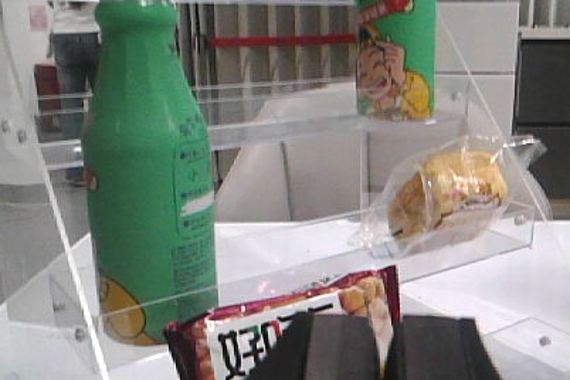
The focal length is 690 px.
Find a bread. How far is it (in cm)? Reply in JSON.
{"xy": [458, 185], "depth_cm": 48.2}
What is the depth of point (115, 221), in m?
0.362
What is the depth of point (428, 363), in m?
0.098
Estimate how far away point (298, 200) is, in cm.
103.1
